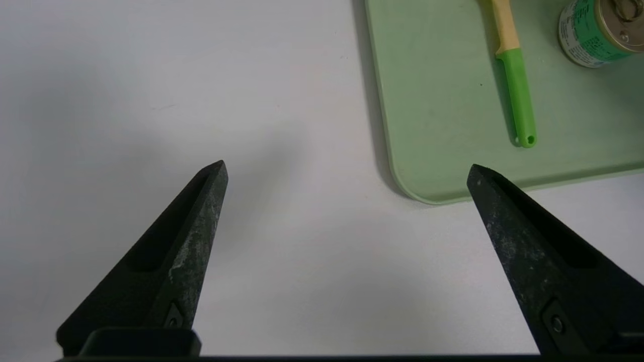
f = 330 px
Looking at this photo, what's the depth of pixel (166, 263)?
7.4 cm.
Looking at this photo, what's the depth of pixel (357, 117)?
23.7 cm.
Looking at this photo, what's the depth of pixel (266, 305)?
22.0 cm.
Looking at this photo, what's the depth of pixel (453, 57)?
24.9 cm.
Looking at this photo, what's the depth of pixel (614, 82)?
27.2 cm.
Looking at this photo, what's the depth of pixel (493, 19)?
25.7 cm.
